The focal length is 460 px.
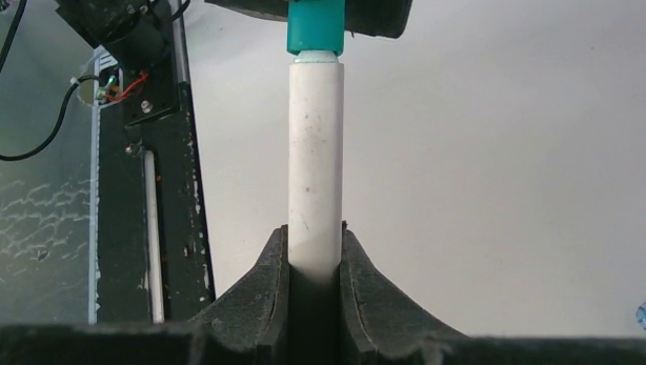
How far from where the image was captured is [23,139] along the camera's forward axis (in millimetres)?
579

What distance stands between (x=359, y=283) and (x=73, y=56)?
2.182ft

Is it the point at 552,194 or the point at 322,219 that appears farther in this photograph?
the point at 552,194

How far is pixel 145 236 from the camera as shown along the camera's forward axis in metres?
0.463

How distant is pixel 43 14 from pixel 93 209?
391 millimetres

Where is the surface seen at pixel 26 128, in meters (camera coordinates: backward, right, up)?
(-0.585, -0.386, 0.070)

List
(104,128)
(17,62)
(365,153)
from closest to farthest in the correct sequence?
(365,153)
(104,128)
(17,62)

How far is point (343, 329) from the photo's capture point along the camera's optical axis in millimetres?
87

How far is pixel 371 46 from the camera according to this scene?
50.0cm

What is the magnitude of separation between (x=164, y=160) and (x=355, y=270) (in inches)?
17.46

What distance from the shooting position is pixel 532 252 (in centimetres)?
36.4

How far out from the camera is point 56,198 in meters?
0.519

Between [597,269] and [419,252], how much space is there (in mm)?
135

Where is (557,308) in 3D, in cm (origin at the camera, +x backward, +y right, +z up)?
(-34.2, 17.7, -9.6)

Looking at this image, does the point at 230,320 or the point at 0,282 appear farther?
the point at 0,282

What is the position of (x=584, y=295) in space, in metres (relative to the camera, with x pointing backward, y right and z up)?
(-0.341, 0.198, -0.085)

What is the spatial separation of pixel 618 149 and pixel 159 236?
0.434m

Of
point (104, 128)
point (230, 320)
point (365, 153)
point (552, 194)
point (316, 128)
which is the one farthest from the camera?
point (104, 128)

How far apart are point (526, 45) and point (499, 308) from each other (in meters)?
0.261

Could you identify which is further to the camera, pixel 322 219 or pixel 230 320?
pixel 322 219

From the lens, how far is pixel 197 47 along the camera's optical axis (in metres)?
0.573

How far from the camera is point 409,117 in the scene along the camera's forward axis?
0.449 meters

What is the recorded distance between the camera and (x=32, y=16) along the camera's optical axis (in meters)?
0.698
